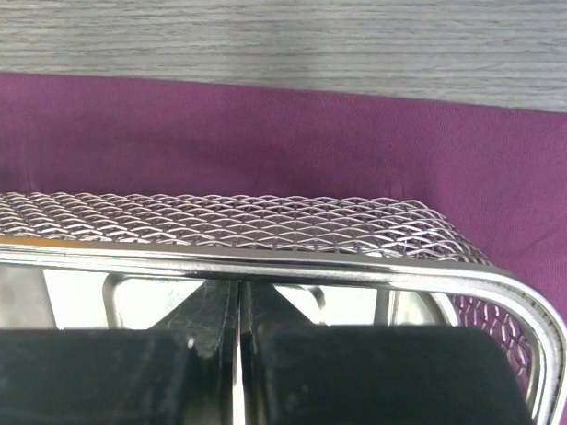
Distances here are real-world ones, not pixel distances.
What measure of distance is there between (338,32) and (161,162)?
78 millimetres

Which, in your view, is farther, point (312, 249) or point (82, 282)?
point (82, 282)

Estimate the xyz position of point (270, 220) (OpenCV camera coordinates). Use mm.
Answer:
(-4, 2, 117)

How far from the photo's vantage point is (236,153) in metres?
0.147

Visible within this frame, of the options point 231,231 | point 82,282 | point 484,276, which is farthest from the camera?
point 82,282

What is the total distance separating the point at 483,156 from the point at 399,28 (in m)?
0.052

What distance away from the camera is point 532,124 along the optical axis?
140 millimetres

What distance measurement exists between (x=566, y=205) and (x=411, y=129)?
61 mm

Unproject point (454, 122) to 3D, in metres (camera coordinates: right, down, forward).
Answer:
(0.057, -0.030, 0.140)

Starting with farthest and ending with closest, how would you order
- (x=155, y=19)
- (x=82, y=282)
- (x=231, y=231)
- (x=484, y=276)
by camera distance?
(x=82, y=282)
(x=155, y=19)
(x=231, y=231)
(x=484, y=276)

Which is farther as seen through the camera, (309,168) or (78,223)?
(309,168)

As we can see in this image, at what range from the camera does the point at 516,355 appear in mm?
104

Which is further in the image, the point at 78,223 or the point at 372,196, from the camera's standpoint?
the point at 372,196

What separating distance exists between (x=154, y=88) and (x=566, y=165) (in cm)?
14.5

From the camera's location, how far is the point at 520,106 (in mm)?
138

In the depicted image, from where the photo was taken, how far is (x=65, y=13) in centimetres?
13.3

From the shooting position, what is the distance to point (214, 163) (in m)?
0.148

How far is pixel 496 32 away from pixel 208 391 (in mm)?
137

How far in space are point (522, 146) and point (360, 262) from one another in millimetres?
89

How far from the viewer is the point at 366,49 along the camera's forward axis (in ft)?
0.440

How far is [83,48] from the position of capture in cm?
13.7

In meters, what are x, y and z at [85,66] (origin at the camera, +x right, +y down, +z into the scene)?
(-0.072, -0.053, 0.139)

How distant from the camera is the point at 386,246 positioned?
3.96 inches
